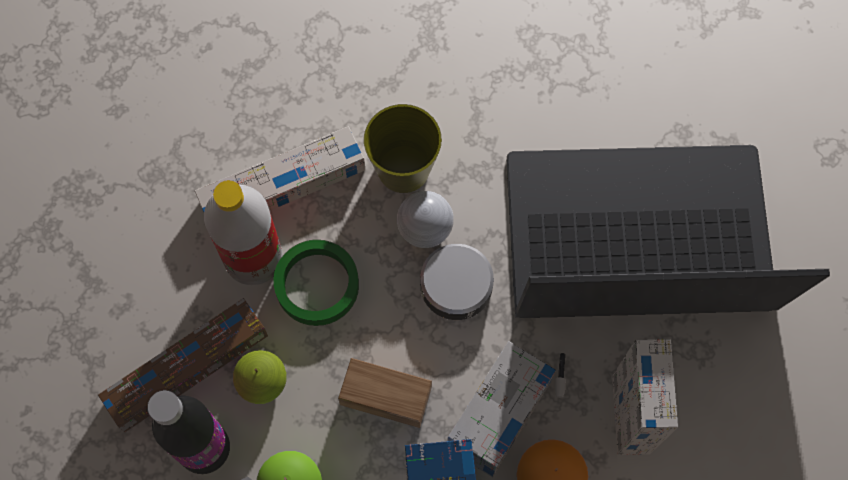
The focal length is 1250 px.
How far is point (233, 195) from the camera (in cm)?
128.3
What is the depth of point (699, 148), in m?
1.51
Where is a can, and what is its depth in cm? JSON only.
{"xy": [456, 281], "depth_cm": 143.4}
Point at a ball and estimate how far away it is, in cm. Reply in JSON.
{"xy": [425, 219], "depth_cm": 142.7}
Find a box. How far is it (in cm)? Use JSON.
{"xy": [502, 406], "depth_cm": 134.5}
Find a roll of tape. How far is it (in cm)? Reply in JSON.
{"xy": [305, 252], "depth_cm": 146.4}
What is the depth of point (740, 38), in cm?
157.7
